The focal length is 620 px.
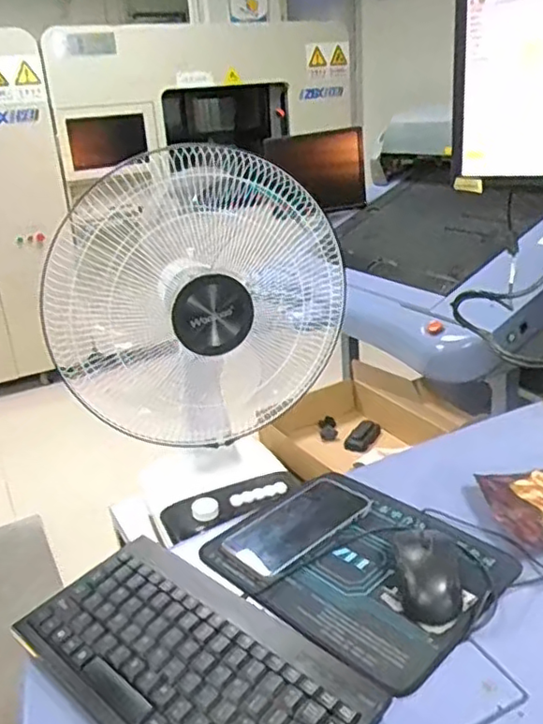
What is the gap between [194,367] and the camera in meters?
0.995

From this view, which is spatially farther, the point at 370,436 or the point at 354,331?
the point at 354,331

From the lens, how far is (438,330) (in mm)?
1618

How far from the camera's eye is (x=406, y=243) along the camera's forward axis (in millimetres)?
2053

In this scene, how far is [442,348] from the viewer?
5.290 feet

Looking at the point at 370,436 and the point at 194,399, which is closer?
the point at 194,399

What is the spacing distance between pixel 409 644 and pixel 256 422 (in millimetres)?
597

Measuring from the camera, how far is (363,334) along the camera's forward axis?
1.799 m

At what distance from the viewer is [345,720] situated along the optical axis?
439 millimetres

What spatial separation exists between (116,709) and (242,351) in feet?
2.023

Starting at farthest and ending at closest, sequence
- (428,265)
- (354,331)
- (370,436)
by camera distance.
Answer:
(428,265) → (354,331) → (370,436)

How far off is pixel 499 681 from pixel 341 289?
648 mm

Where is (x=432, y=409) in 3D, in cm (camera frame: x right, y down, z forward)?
(41.0, 12.0, 159.2)

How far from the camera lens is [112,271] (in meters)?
0.978

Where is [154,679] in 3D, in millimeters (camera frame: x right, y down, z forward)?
(-90, 242, 483)

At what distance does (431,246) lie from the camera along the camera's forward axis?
6.601 feet

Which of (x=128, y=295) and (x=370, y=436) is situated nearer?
(x=128, y=295)

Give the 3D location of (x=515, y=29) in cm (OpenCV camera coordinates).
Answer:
(34.4, -46.9, 86.6)

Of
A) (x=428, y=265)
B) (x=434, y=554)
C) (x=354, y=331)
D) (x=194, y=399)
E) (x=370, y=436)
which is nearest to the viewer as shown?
(x=434, y=554)

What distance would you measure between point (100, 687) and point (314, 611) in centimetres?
19.0

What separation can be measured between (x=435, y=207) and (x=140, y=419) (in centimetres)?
138.7

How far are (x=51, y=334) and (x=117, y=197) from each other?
8.90 inches

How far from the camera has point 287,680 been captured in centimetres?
47.2
